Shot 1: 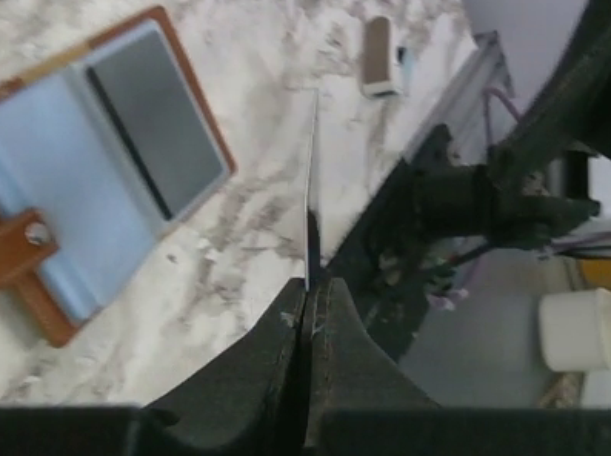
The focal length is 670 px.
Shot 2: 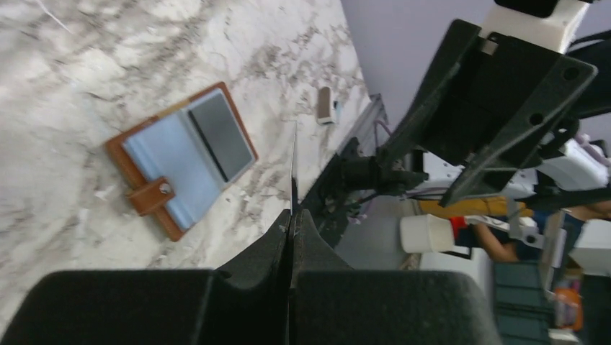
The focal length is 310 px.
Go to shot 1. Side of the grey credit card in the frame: left.
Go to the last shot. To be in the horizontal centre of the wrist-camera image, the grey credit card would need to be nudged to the right.
